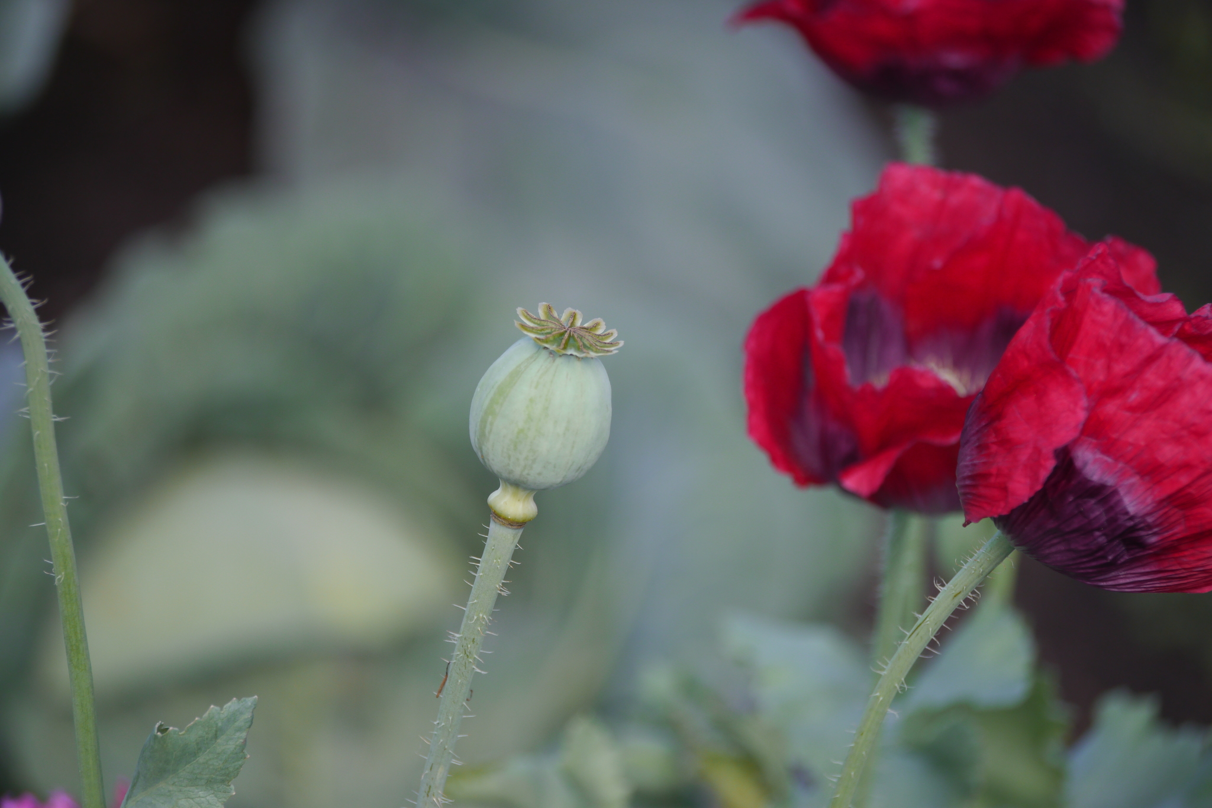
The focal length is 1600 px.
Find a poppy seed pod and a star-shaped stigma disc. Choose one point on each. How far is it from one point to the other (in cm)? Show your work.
Poppy seed pod: pixel (543, 407), depth ≈ 28.7 cm
Star-shaped stigma disc: pixel (569, 332), depth ≈ 28.8 cm
Gap in the image plane ≈ 1.4 cm
Depth gap = 28.8 - 28.7 = 0.1 cm
Total distance = √(gap in the image plane² + depth gap²) = √(1.4² + 0.1²) = 1.4 cm
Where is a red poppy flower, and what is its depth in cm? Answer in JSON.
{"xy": [904, 334], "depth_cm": 40.3}
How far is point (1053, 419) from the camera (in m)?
0.30
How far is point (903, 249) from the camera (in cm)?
38.9
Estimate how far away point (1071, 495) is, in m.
0.31
